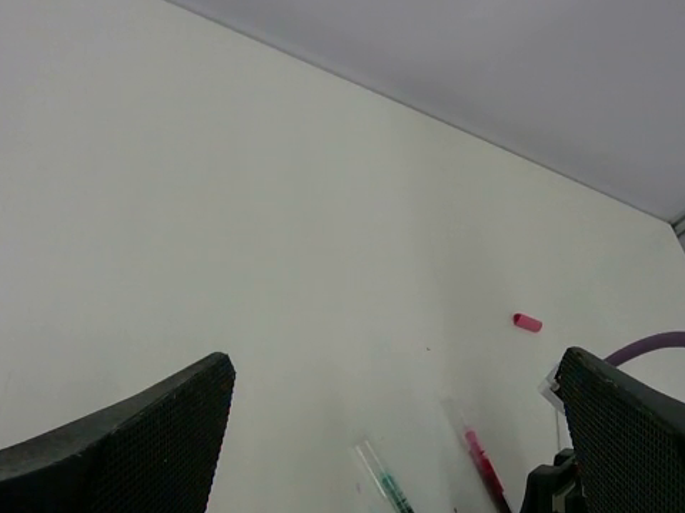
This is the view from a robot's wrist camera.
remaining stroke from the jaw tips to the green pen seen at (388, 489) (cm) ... 6.3
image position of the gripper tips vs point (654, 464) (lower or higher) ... higher
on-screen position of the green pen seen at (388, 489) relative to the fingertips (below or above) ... below
